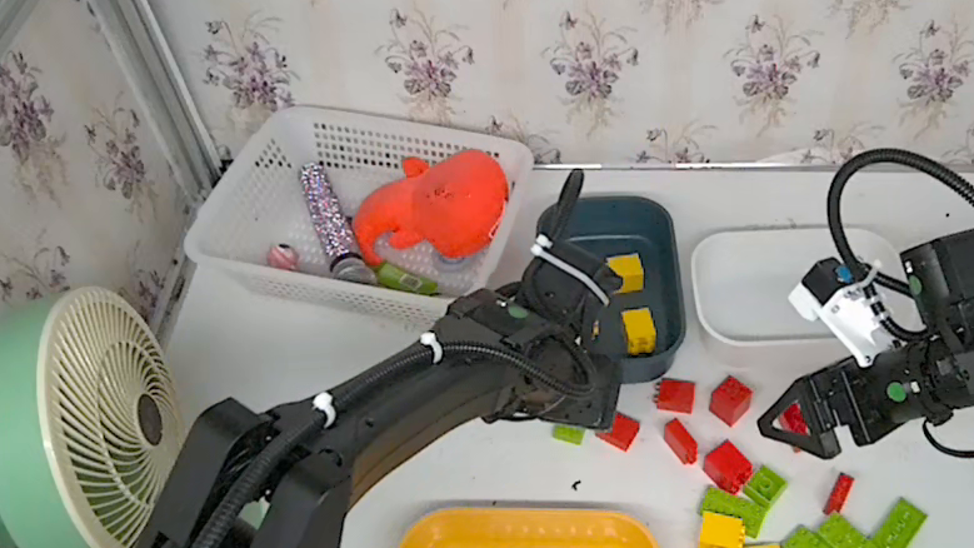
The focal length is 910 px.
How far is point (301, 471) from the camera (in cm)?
47.0
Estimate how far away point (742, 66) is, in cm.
119.5
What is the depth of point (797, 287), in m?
0.77
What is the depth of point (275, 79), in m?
1.19
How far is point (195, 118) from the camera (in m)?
1.19
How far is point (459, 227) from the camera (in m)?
1.06
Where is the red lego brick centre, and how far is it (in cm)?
(727, 466), 93.7 cm
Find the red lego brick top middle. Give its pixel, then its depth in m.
(730, 398), 0.976 m
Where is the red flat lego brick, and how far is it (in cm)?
(675, 436), 95.8 cm
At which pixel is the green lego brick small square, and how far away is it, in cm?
(765, 484), 92.6 cm
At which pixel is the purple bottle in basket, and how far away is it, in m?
(334, 223), 1.112 m
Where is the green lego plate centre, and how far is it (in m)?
(713, 498), 0.927 m
